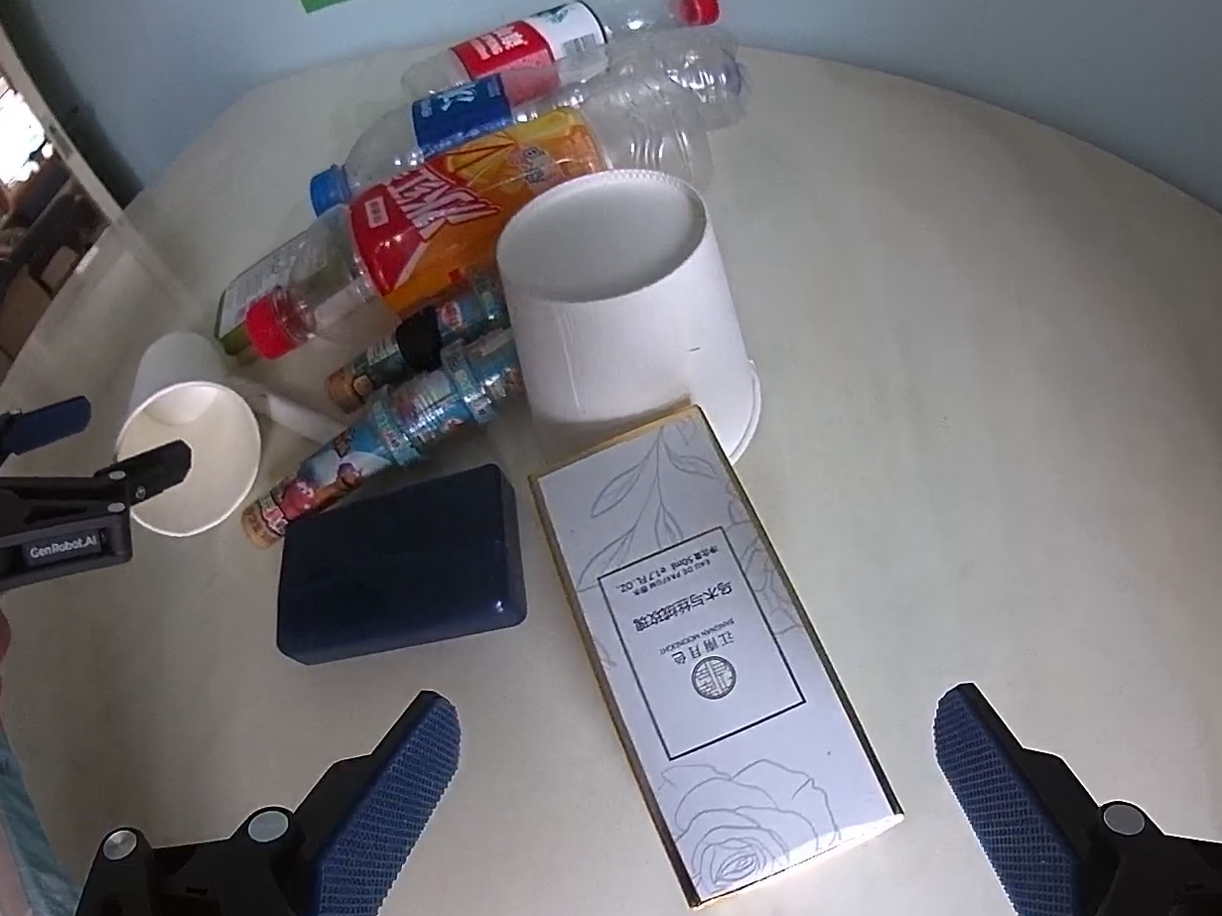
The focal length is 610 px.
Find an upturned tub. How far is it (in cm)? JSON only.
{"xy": [626, 301], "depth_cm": 12.1}
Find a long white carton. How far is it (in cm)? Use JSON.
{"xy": [711, 638], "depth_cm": 12.1}
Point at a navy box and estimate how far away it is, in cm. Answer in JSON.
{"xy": [403, 564], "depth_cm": 17.1}
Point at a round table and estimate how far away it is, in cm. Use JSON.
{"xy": [1038, 440], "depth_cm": 19.5}
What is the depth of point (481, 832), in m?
0.16
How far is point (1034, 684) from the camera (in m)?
0.16
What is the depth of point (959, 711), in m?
0.10
